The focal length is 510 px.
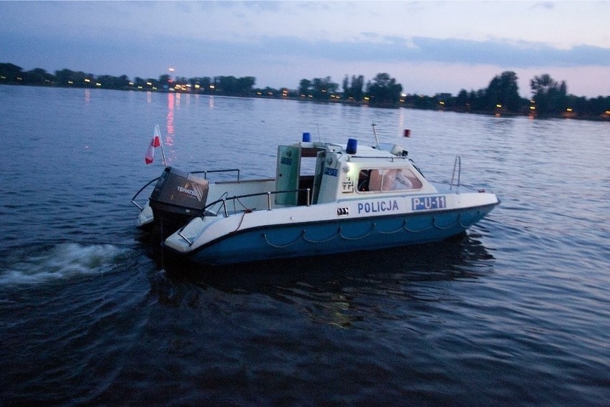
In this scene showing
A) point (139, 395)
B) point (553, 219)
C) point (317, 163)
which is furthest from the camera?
point (553, 219)

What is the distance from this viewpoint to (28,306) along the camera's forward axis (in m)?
7.23

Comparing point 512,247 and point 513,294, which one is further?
point 512,247

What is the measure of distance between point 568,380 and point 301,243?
192 inches

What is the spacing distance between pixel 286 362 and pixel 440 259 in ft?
17.7

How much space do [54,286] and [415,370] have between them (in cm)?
552

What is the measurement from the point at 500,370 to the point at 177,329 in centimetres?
441

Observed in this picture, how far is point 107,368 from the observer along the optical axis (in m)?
6.05

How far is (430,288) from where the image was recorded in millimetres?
9422

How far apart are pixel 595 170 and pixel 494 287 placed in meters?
21.4

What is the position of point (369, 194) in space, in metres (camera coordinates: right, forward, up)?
(1.29, 10.31, 0.18)

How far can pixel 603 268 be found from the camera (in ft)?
36.2

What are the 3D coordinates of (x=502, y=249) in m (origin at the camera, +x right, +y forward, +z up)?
(4.65, 12.03, -1.07)

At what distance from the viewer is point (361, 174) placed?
10.3m

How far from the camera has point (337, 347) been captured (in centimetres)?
706

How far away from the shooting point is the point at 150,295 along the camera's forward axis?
8.12 meters

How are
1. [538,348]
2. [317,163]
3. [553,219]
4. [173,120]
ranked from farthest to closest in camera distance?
[173,120] → [553,219] → [317,163] → [538,348]

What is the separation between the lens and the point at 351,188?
1012 cm

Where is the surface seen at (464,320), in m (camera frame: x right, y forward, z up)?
(2.53, 8.16, -1.86)

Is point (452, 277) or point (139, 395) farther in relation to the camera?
point (452, 277)

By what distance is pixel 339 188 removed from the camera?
9.98 meters

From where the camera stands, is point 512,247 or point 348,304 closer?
point 348,304

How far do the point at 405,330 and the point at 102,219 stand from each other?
25.4 feet
